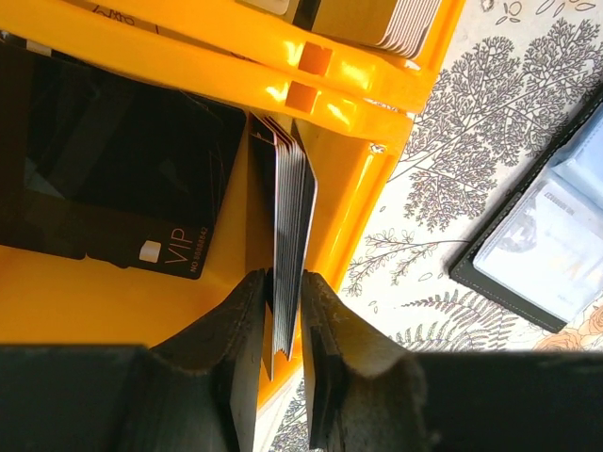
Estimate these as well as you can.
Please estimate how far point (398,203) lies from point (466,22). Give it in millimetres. approx. 87 millimetres
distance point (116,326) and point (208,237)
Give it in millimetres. approx. 56 millimetres
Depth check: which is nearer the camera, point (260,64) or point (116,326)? point (260,64)
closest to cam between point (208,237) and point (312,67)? point (312,67)
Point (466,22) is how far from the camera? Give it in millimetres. approx. 179 millimetres
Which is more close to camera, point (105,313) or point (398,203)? point (105,313)
